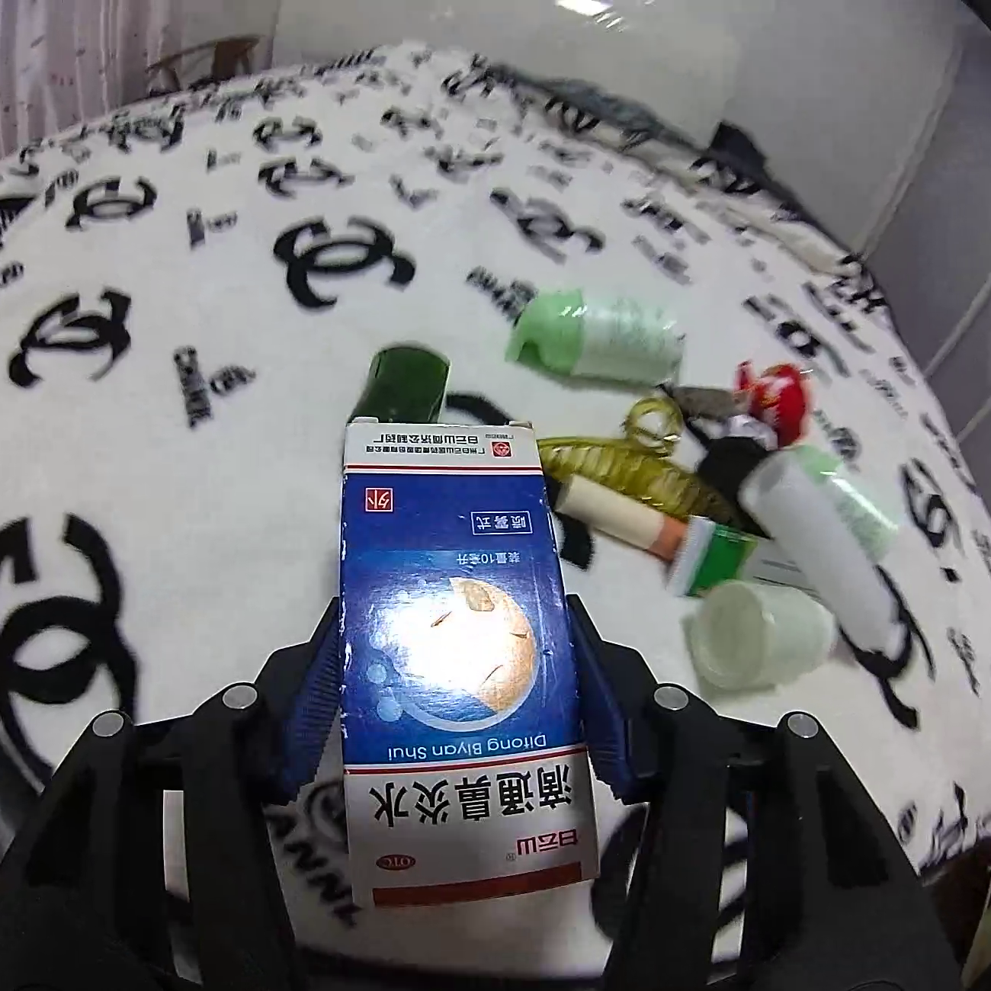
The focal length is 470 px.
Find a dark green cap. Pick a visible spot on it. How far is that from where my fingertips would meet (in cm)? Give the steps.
Where the fingertips would meet: at (457, 618), depth ≈ 13.1 cm
Dark green cap: at (405, 380), depth ≈ 19.8 cm
Forward = object depth - fingertip depth = 19.8 - 13.1 = 6.7 cm
Right of the fingertips ≈ -2.2 cm
Down from the fingertips ≈ -8.4 cm
Total distance = sqrt(forward^2 + right^2 + down^2) = sqrt(6.7^2 + (-2.2)^2 + (-8.4)^2) = 11.0 cm
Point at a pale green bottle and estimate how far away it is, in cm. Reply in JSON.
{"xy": [601, 343], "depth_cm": 22.5}
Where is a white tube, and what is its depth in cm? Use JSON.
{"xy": [828, 527], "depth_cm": 15.3}
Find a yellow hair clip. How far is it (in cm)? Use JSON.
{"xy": [614, 457], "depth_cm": 19.6}
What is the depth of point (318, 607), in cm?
15.2
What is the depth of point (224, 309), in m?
0.236
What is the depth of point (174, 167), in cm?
33.1
